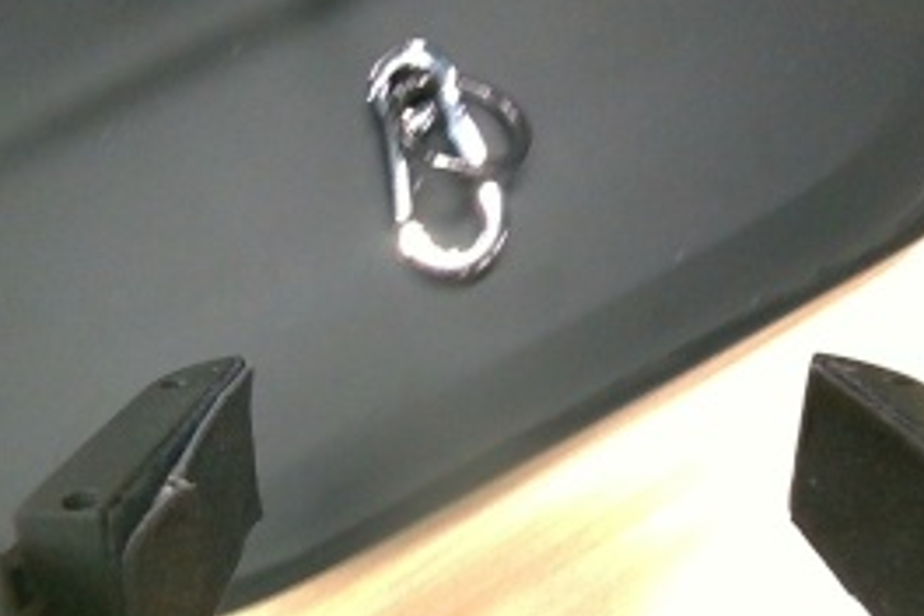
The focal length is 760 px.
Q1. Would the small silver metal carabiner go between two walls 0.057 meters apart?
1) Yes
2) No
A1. 1

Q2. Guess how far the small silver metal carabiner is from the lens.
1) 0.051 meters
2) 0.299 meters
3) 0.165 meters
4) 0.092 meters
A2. 3

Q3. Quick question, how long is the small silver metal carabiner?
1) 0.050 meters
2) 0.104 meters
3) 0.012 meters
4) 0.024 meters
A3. 1

